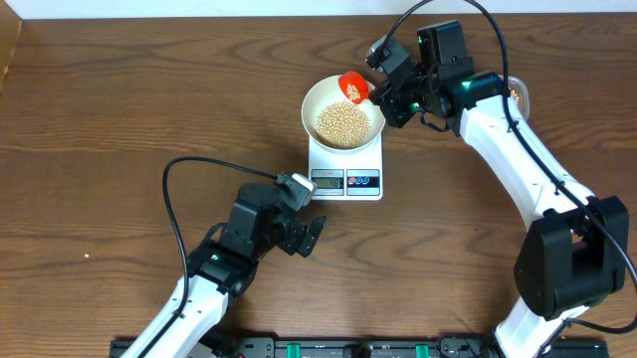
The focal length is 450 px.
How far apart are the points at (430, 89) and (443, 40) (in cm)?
8.0
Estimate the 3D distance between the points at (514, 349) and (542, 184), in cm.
29.0
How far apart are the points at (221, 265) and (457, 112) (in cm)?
36.3
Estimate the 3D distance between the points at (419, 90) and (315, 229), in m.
0.27
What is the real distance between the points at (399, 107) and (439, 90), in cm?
12.3
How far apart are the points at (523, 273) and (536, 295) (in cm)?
2.7
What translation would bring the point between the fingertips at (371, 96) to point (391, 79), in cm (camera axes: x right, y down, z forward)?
2.4, -1.6, -7.8
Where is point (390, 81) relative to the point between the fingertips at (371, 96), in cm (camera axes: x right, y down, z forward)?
2.2, -1.2, -8.2
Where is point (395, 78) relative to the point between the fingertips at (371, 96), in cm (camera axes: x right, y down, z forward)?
2.9, -1.6, -8.4
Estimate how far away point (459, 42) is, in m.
0.62
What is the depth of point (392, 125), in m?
0.75
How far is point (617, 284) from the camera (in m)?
0.47
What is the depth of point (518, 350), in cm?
63.2
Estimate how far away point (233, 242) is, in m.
0.63
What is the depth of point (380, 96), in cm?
72.3
